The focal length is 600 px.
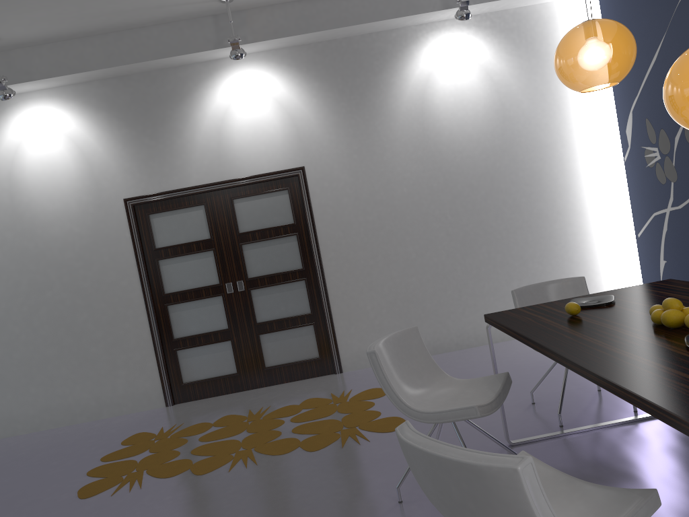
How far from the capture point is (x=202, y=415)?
532cm

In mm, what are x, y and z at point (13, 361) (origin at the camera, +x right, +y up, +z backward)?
(-3189, -989, -5753)

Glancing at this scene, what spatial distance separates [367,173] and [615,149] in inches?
97.5

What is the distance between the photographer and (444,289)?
19.4 feet

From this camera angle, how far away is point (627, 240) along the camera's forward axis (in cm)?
596

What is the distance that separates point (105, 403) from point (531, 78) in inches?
206

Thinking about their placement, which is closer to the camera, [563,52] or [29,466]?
[563,52]

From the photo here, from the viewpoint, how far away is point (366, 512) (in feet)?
9.85

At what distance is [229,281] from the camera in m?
5.83

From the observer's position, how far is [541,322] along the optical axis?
2.99 meters

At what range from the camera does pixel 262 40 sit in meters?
5.41

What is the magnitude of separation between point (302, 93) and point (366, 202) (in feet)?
3.97

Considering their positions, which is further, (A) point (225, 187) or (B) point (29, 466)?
(A) point (225, 187)

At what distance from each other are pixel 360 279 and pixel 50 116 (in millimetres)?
3333

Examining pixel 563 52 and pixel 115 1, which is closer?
pixel 563 52

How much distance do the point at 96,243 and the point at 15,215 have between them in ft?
2.61

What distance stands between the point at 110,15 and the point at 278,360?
343 cm

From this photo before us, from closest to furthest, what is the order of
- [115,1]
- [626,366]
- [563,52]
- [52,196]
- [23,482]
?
1. [626,366]
2. [563,52]
3. [23,482]
4. [115,1]
5. [52,196]

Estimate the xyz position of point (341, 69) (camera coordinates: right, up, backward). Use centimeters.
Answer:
(-3, 182, -575)

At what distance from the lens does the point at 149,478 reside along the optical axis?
401 cm

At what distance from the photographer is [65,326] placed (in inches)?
227

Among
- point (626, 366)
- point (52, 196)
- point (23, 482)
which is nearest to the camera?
point (626, 366)

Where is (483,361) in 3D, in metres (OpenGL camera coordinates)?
(1.25, -0.93, -5.36)
